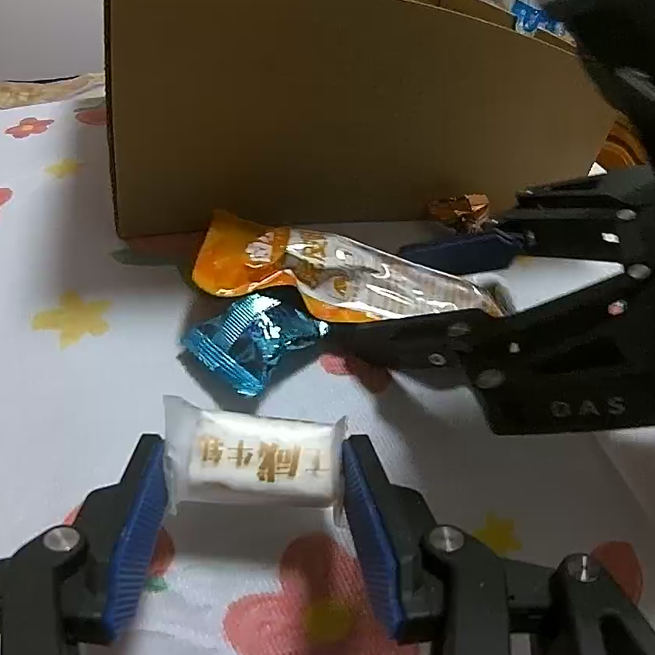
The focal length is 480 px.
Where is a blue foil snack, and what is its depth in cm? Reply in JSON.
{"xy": [247, 346], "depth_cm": 16.3}
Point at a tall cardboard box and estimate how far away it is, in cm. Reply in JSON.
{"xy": [340, 107], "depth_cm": 18.6}
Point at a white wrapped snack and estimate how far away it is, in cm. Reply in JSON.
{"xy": [255, 470], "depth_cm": 11.3}
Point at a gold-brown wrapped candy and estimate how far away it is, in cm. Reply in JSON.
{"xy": [460, 211], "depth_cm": 23.8}
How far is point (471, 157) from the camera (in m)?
0.224
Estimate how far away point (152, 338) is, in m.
0.177
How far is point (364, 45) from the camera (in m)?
0.163
